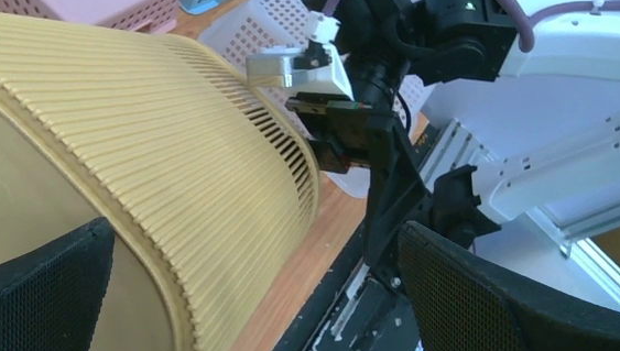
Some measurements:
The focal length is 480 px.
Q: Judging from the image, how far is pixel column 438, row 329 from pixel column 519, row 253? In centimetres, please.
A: 79.0cm
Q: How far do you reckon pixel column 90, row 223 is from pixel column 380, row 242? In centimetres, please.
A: 29.2cm
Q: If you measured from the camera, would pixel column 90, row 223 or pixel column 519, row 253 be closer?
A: Pixel column 90, row 223
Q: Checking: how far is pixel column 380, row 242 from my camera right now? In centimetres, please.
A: 39.4cm
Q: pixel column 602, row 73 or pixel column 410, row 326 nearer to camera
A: Pixel column 602, row 73
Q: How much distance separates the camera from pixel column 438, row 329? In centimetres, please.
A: 11.9cm
